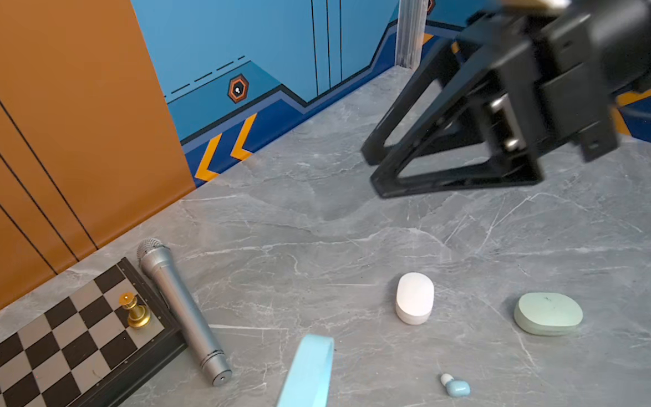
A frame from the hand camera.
Camera-wise, the open charging case at pixel <302, 381> or the point at <520, 224>, which is closer? Answer: the open charging case at pixel <302, 381>
Camera-wise, the point at <599, 288> or the point at <397, 218>, which is closer? Answer: the point at <599, 288>
Camera-wise, the point at <361, 112> or the point at <427, 254>, which is closer? Answer: the point at <427, 254>
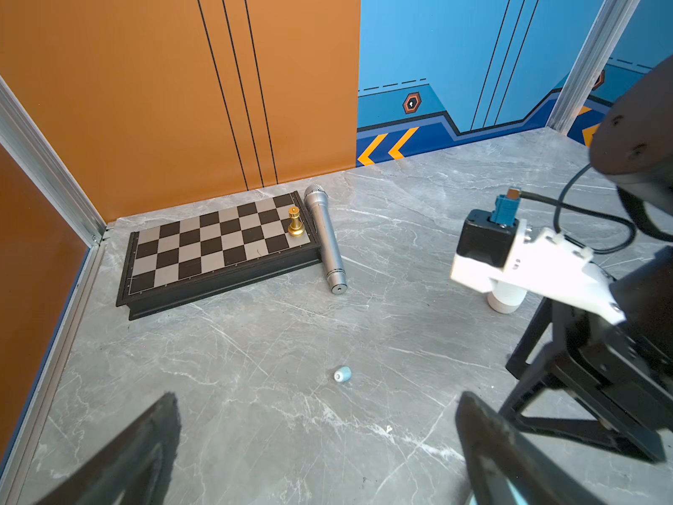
Camera-wise, the silver microphone at pixel <324, 236> or the white case at pixel <505, 301>, which is closer? Answer: the white case
Camera-wise, the point at <329, 154> or the point at <195, 227>, which is closer? Answer: the point at <195, 227>
Camera-wise, the point at <456, 185> or the point at <165, 297>, which is closer? Answer: the point at <165, 297>
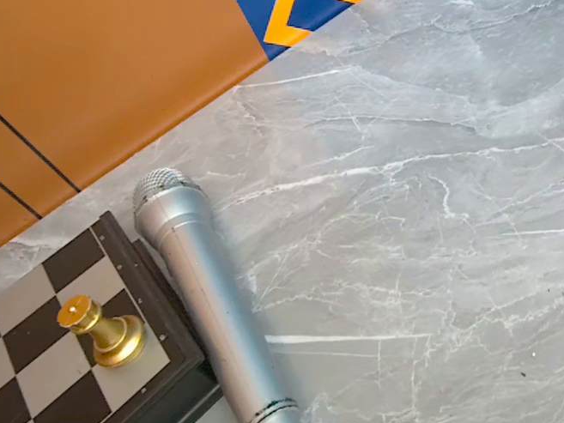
Camera-wise, the point at <167, 389> or the point at <250, 14>, which is closer? Answer: the point at <167, 389>
Camera-wise, the point at <62, 45> or the point at <363, 186>, which is closer? Answer: the point at <363, 186>
Camera-wise, the point at <516, 320> or the point at <465, 74>, which is closer? Answer: the point at <516, 320>
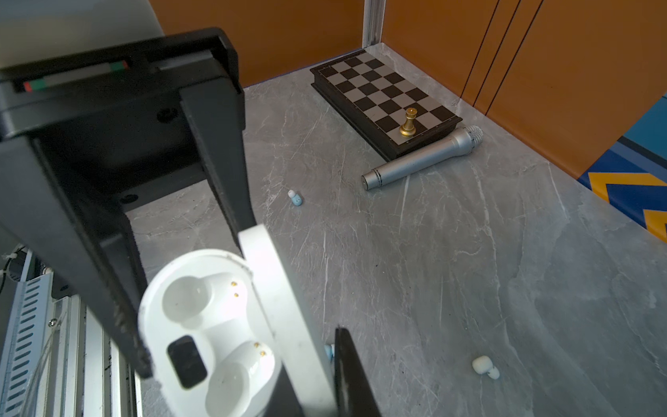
Camera-wise, the silver microphone at pixel <419, 156> or the point at <252, 359>, which is closer? Answer: the point at <252, 359>
Camera-wise, the point at <23, 275> or the point at <50, 412>, which is closer? Answer: the point at <50, 412>
Camera-wise, the point at <345, 266> or the point at <495, 66>, which is closer? Answer: the point at <345, 266>
